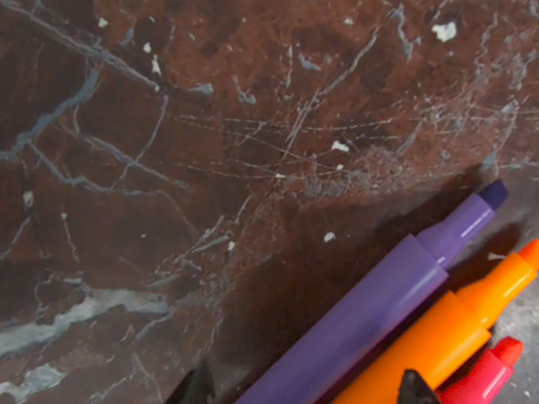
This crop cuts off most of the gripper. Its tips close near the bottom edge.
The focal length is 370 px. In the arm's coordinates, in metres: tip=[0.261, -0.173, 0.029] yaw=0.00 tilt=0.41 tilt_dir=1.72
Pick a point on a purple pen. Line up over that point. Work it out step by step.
Purple pen: pixel (404, 279)
Spot straight below the gripper: (305, 363)
Offset right in the picture ≈ 0.028 m
Offset up in the picture ≈ 0.025 m
Picture right, in the arm's axes = (cos(yaw), sin(yaw)) = (cos(0.00), sin(0.00)) = (1.000, 0.000)
Picture up, in the arm's axes = (-sin(yaw), cos(yaw)) = (0.000, 1.000)
Move = offset right * picture right + offset up * picture up = 0.028 * (1.000, 0.000) + 0.025 * (0.000, 1.000) = (0.028, 0.025) m
New position = tip + move = (0.261, -0.173) + (0.028, 0.025) = (0.289, -0.148) m
Distance to move = sqrt(0.028^2 + 0.025^2) = 0.038 m
Lined up to begin with (within 0.02 m)? 0.038 >= 0.02, so no
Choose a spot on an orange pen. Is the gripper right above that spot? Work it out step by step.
Orange pen: pixel (443, 338)
Spot straight below the gripper: (305, 363)
Offset right in the picture ≈ 0.038 m
Offset up in the picture ≈ 0.010 m
Picture right, in the arm's axes = (cos(yaw), sin(yaw)) = (cos(0.00), sin(0.00)) = (1.000, 0.000)
Picture up, in the arm's axes = (-sin(yaw), cos(yaw)) = (0.000, 1.000)
Move = offset right * picture right + offset up * picture up = 0.038 * (1.000, 0.000) + 0.010 * (0.000, 1.000) = (0.038, 0.010) m
New position = tip + move = (0.261, -0.173) + (0.038, 0.010) = (0.299, -0.163) m
Distance to move = sqrt(0.038^2 + 0.010^2) = 0.039 m
Lined up (within 0.02 m)? 0.039 >= 0.02, so no
